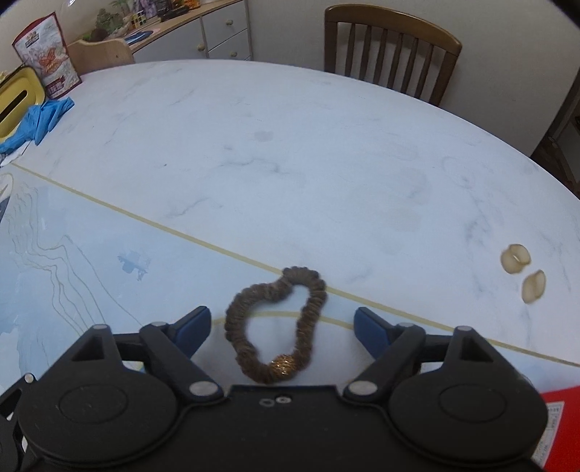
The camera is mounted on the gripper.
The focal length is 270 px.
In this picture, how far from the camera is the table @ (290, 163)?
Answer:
246 mm
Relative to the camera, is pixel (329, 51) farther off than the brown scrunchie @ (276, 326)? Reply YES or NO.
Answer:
YES
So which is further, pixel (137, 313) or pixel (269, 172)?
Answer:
Pixel (269, 172)
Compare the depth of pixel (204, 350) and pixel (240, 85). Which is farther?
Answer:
Pixel (240, 85)
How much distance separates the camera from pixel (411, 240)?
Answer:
205 mm
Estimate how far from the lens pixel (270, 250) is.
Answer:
204 mm
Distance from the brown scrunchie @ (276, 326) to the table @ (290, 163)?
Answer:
150 mm
